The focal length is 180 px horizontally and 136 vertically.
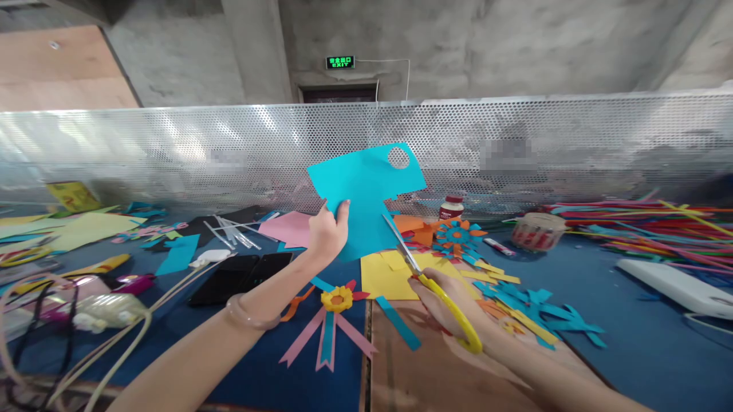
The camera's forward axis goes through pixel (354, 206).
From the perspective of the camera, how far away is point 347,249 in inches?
10.99

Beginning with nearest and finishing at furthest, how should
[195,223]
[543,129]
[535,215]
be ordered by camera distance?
[535,215], [543,129], [195,223]

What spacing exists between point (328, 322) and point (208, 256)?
1.129 feet

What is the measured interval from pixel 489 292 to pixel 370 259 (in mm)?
238

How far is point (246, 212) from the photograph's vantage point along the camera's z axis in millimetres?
732

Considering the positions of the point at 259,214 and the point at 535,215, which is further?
the point at 259,214

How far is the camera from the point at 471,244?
1.505ft

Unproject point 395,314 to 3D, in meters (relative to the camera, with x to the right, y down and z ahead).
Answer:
(0.067, 0.233, 0.293)

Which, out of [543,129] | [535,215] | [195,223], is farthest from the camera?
[195,223]

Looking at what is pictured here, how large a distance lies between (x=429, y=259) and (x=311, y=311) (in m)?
0.29

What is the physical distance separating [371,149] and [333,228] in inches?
6.80

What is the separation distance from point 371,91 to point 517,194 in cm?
231.2

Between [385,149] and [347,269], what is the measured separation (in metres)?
0.33

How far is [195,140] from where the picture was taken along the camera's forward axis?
99.6 centimetres

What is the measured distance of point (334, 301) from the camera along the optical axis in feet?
1.01

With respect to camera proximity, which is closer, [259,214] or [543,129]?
[543,129]

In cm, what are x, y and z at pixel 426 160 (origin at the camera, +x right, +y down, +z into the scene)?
(23.9, -20.2, 59.9)

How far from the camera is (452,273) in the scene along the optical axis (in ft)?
1.26

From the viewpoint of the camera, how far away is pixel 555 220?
1.450 ft

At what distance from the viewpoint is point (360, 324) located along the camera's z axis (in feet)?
0.89

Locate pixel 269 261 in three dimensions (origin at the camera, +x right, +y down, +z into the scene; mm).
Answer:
(-196, 170, 418)

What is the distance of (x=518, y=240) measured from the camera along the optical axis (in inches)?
18.79
